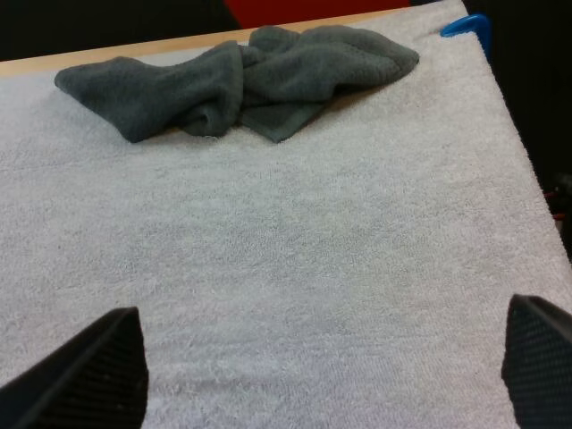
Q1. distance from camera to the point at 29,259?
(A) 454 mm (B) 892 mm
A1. (A) 454 mm

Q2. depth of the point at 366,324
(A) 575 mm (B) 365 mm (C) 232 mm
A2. (B) 365 mm

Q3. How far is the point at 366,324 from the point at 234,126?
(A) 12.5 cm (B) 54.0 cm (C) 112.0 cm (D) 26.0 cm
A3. (D) 26.0 cm

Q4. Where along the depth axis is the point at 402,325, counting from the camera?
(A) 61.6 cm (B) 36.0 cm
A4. (B) 36.0 cm

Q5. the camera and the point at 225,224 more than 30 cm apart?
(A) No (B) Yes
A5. (B) Yes

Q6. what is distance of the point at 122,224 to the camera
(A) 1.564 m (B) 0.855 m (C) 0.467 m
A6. (C) 0.467 m

